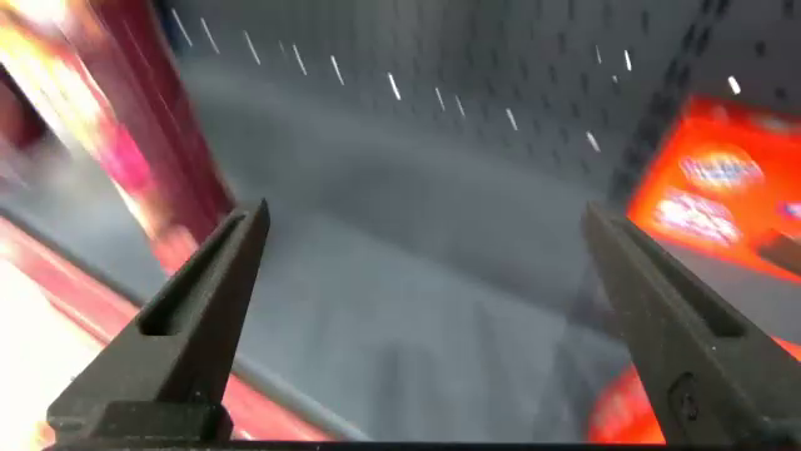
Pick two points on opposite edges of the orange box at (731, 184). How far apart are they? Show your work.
True span ≈ 10.7 cm
Edges: (711, 254), (754, 109)
Span in the image = √((754 - 711)² + (254 - 109)²) = 151 px
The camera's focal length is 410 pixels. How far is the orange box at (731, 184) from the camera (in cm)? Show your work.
Distance from the camera = focal length · true span / span in the image = 410 · 10.7 / 151 = 29.1 cm
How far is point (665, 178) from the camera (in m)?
0.296
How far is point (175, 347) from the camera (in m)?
0.071
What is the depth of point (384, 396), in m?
0.248
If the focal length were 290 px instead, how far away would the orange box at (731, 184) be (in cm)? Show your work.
Distance from the camera = focal length · true span / span in the image = 290 · 10.7 / 151 = 20.5 cm
